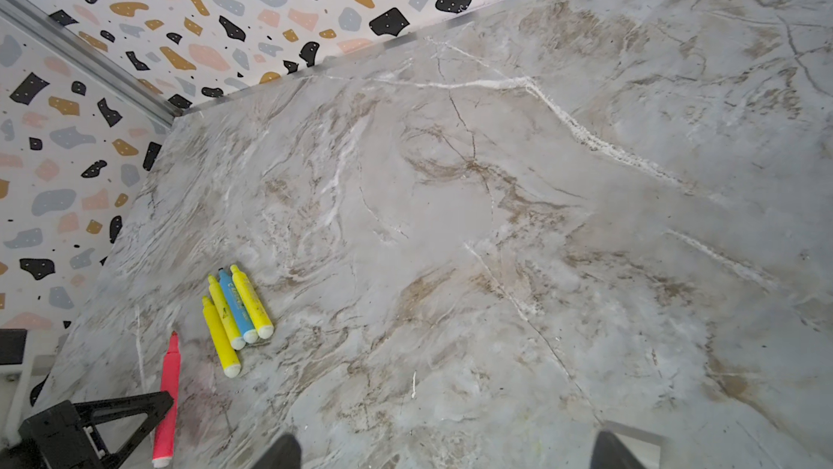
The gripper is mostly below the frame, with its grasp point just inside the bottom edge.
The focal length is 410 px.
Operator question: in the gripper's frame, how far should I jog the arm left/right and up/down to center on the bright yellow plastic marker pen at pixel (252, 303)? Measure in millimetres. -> left by 204 millimetres, then down by 181 millimetres
